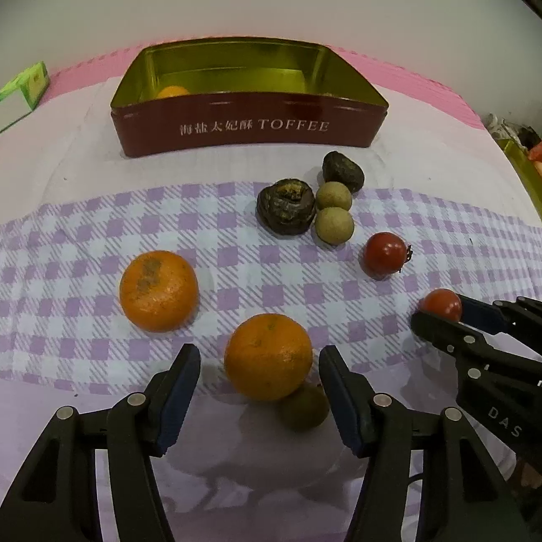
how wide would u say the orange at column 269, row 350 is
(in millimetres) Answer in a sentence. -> The width of the orange at column 269, row 350 is 38 millimetres.
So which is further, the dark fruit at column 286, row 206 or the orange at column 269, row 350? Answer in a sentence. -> For the dark fruit at column 286, row 206 versus the orange at column 269, row 350, the deeper object is the dark fruit.
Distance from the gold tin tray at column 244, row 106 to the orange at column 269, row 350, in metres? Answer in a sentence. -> From the orange at column 269, row 350 to the gold tin tray at column 244, row 106 it is 0.166 metres.
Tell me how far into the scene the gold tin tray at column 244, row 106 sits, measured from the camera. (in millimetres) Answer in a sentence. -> The gold tin tray at column 244, row 106 lies at roughly 156 millimetres from the camera.
